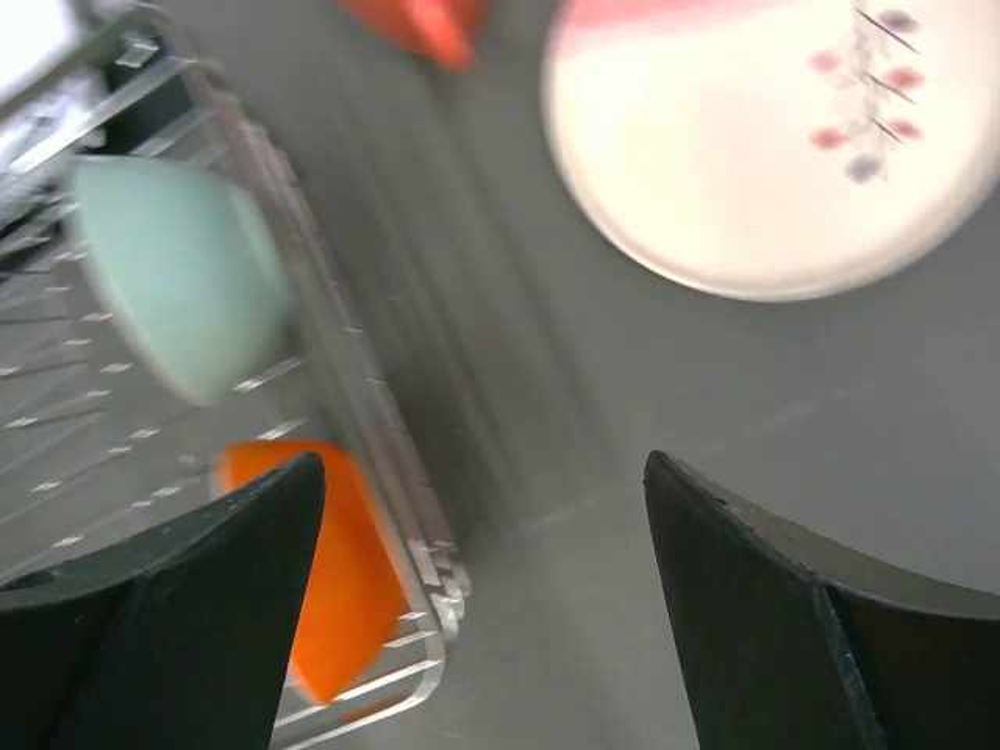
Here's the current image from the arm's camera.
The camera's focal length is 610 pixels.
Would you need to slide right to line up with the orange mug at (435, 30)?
no

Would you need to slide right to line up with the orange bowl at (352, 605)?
no

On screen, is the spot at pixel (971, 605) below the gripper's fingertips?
yes

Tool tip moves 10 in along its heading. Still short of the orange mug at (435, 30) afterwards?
no

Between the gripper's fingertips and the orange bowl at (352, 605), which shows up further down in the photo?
the orange bowl at (352, 605)

